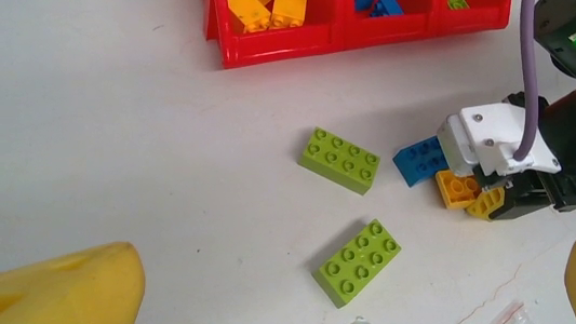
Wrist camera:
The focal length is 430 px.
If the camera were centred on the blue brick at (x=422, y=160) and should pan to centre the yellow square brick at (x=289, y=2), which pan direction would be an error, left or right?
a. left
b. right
b
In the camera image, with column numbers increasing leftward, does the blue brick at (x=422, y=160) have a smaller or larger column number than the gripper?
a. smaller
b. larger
a
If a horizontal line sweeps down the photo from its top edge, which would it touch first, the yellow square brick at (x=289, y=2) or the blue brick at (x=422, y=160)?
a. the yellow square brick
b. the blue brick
a
